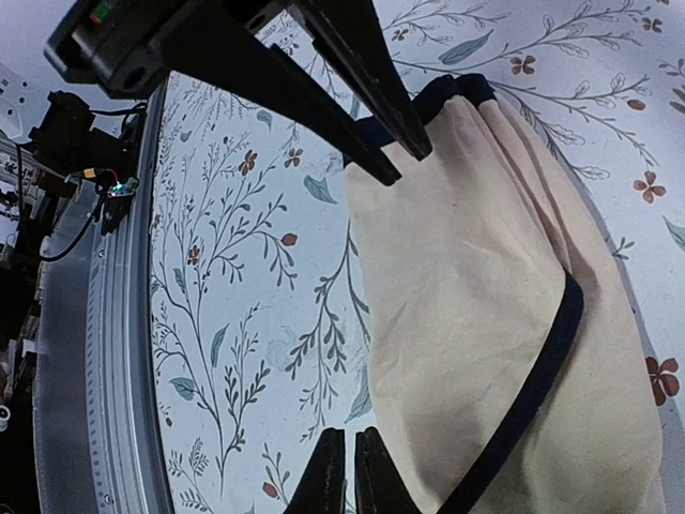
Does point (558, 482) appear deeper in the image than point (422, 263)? no
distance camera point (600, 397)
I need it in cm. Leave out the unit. 8.6
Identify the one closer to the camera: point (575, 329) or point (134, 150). point (575, 329)
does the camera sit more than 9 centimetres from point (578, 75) yes
